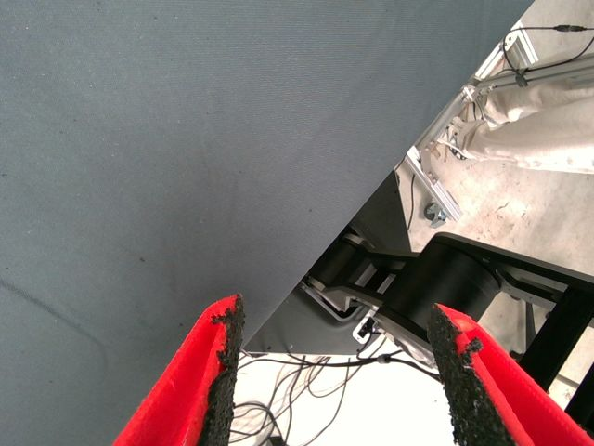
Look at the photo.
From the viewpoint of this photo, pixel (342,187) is 25 centimeters away.
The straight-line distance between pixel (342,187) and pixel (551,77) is 120 centimeters.
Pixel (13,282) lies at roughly 18 centimeters from the camera.
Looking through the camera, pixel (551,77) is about 110 centimeters away.
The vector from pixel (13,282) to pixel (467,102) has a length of 157 centimeters.
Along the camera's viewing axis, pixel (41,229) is 18 centimeters out.
